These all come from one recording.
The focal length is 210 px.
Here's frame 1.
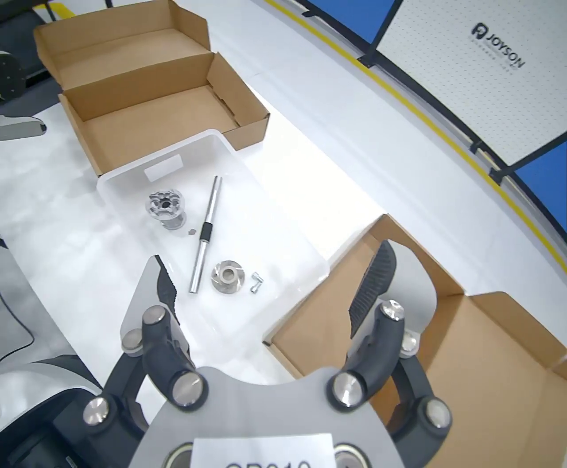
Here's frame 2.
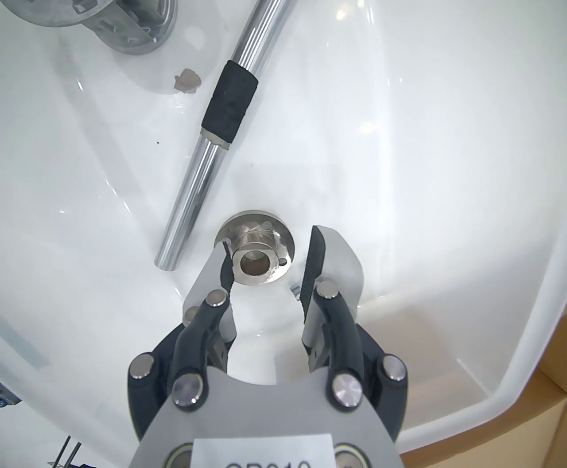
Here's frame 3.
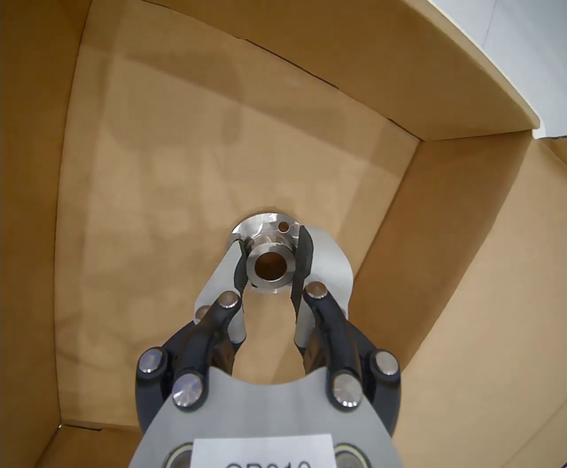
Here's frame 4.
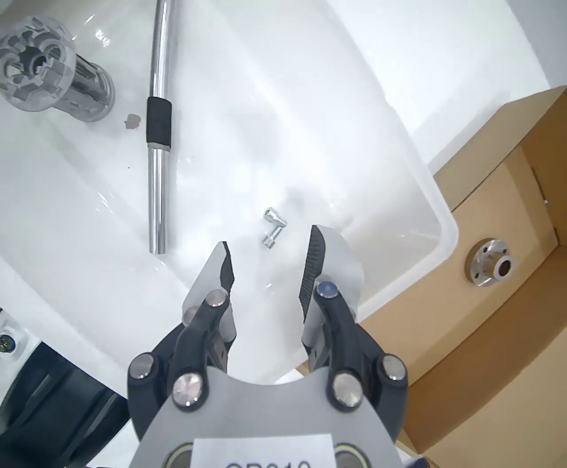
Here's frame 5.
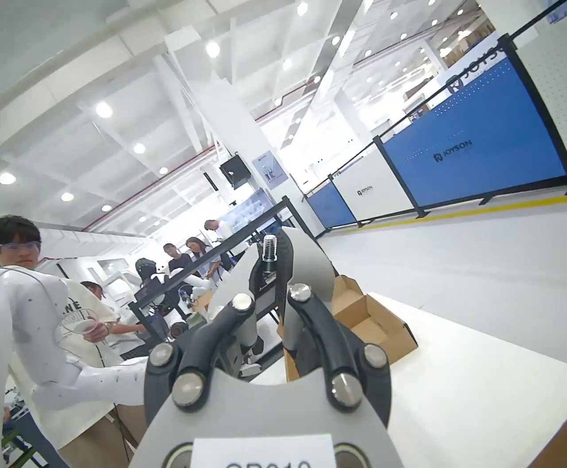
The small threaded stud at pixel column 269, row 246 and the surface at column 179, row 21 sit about 105 inches from each other.
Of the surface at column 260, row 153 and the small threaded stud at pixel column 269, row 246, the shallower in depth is the small threaded stud at pixel column 269, row 246.
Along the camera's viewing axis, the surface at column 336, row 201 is 134 inches out.
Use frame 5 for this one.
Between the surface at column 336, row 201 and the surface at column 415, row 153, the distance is 63 inches.
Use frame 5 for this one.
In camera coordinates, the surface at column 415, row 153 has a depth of 73 inches.
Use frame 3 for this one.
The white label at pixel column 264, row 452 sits 2 inches from the camera.
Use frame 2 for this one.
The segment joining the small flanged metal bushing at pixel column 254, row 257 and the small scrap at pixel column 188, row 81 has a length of 4 inches.
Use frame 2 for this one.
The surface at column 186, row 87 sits 5 inches from the camera.
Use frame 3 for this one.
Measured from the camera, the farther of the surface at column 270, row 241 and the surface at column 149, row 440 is the surface at column 270, row 241.
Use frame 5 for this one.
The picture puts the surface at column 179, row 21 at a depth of 70 inches.
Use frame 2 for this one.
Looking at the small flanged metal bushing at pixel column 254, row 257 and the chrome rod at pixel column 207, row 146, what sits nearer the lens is the chrome rod.
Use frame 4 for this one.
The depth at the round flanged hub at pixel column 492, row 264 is 8 inches.
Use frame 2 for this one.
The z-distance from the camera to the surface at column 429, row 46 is 5 inches.
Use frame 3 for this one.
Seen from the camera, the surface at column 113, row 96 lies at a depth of 4 inches.
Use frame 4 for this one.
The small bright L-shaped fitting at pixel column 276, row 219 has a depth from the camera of 8 inches.
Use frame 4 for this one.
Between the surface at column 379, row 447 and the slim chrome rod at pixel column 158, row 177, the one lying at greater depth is the slim chrome rod at pixel column 158, row 177.
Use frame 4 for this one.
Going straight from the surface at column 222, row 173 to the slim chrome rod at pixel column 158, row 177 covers 2 inches.
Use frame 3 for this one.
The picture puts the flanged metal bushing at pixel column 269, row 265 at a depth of 5 inches.
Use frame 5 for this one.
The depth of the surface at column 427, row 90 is 144 inches.
